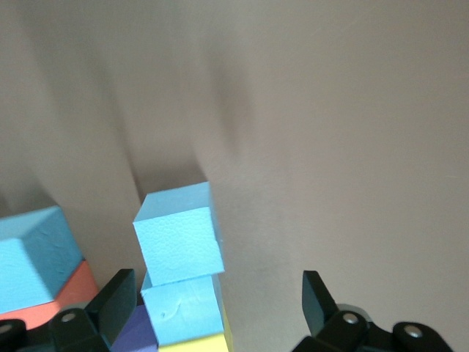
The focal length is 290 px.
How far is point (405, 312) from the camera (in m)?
0.337
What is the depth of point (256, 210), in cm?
27.9
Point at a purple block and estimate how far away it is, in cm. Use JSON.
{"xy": [137, 337], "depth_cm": 25.9}
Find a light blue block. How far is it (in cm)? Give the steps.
Position in the image: (185, 312)
Endpoints: (148, 311), (217, 300)
Size in pixels = sqrt((217 - 148)^2 + (311 - 300)^2) = 70 px
Physical size: about 5.7 cm
Depth = focal length * physical size / size in pixels = 290 * 5.7 / 70 = 23.6 cm
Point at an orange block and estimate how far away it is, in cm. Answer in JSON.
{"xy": [80, 289], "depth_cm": 26.2}
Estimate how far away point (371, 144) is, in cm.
27.2
